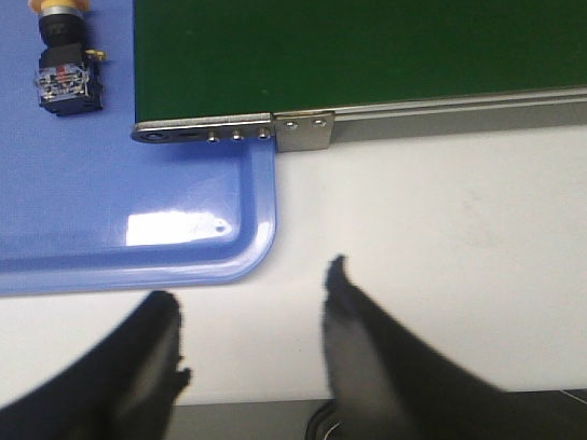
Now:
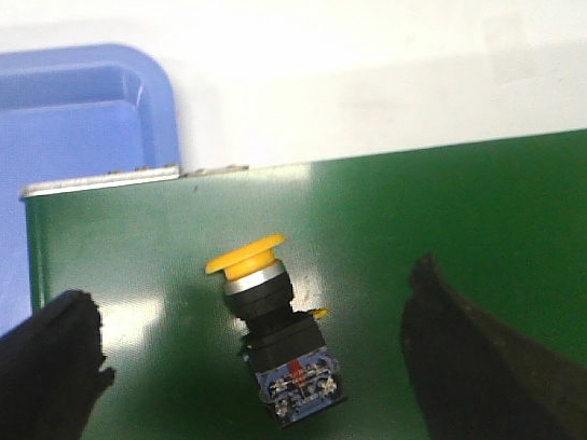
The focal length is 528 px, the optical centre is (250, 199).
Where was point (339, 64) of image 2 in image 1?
out of view
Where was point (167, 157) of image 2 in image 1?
out of view
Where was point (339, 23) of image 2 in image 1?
out of view
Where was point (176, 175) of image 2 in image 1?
out of view
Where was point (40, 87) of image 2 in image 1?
out of view
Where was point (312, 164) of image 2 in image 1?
out of view
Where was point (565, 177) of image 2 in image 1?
out of view
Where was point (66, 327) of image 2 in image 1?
on the gripper
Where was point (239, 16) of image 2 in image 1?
out of view
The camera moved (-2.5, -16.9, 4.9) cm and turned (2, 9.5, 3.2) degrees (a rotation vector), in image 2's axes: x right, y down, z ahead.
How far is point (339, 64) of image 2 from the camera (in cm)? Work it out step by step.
Match in image 1: out of view, so can't triangulate
Depth by eye ≈ 35.3 cm
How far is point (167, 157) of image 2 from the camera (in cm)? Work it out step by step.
Match in image 1: out of view, so can't triangulate
Depth by eye ≈ 30.1 cm
